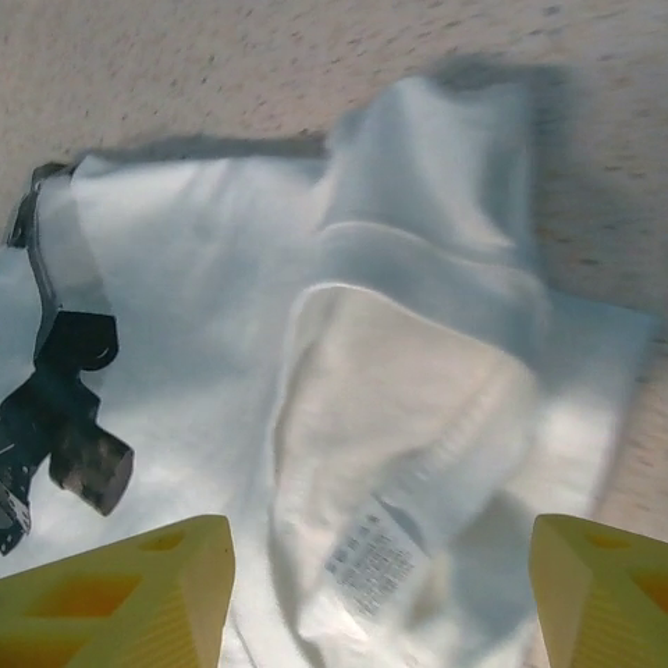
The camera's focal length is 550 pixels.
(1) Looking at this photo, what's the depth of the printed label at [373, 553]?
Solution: 16.5 centimetres
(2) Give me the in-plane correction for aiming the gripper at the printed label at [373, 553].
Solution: Left 0.1 centimetres, down 5.9 centimetres
